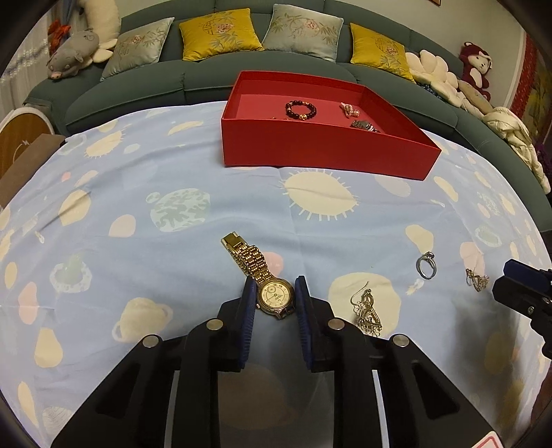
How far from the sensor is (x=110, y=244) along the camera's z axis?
0.432 ft

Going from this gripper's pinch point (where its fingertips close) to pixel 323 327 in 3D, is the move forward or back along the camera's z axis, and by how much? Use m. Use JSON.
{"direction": "back", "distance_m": 0.052}

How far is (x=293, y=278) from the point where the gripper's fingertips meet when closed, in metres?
0.012

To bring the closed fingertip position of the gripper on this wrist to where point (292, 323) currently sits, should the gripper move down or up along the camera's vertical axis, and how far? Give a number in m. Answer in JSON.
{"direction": "down", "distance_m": 0.018}

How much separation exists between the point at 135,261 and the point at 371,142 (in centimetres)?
22.3

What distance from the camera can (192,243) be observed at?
14.1cm

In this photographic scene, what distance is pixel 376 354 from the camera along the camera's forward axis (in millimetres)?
63

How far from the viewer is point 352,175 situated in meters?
0.202

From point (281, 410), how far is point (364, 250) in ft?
0.394

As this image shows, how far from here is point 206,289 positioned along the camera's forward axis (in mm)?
123

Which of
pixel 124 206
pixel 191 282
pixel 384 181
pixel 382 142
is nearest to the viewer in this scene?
pixel 191 282

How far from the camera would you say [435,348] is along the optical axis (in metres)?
0.102

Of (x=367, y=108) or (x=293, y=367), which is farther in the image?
(x=367, y=108)

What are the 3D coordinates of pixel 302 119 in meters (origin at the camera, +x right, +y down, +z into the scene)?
(0.035, -0.159, 0.274)

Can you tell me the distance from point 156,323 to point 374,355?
0.379 feet

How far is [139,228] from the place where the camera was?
0.144 meters

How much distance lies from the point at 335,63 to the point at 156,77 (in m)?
0.799

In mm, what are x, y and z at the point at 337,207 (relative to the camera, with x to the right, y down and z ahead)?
(50, -20, 171)

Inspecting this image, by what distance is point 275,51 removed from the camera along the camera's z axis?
805 mm

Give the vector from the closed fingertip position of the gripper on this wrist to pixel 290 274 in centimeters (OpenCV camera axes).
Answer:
(0.9, -0.8, 0.3)

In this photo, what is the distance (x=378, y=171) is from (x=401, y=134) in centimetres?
11.0

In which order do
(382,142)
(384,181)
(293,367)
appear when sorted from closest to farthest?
(293,367) < (382,142) < (384,181)

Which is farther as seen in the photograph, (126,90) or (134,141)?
(126,90)

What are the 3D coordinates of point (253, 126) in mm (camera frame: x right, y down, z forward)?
(-20, -86, 161)

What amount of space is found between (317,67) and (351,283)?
92.2 cm

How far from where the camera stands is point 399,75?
0.836 meters

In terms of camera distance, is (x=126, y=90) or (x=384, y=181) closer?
(x=384, y=181)
